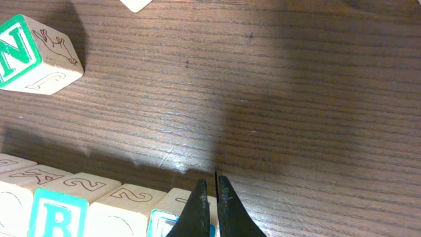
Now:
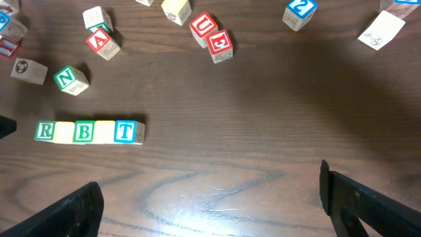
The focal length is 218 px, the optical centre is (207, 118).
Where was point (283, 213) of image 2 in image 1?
out of view
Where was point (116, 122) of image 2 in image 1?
[151, 222]
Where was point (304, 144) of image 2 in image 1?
out of view
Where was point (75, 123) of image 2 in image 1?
[36, 196]
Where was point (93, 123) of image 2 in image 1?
[82, 205]
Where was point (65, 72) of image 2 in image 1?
[8, 36]
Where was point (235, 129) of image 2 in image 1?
out of view
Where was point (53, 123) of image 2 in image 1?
out of view
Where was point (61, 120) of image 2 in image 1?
[16, 149]
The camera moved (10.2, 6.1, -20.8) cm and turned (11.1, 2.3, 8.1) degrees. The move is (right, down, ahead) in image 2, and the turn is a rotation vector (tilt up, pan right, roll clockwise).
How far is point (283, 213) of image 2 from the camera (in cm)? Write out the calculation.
Match in image 1: out of view, so can't triangulate
Estimated depth ≈ 27.3 cm
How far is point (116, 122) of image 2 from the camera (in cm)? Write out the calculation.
Match in image 1: (151, 222)
Lens distortion: small
Without the rotation = (151, 222) rotated by (-11.1, -2.3, -8.1) degrees = (154, 290)
Disparity in y = 290 - 122 = 168 px
Pixels from centre = 290 - 118 = 172 px
Depth = (focal length × move down - pixels from centre × move ahead) / disparity = (218 × 6.1 - 172 × (-20.8)) / 168 = (1329.8 - (-3577.6)) / 168 = 4907.4 / 168 = 29.2 cm
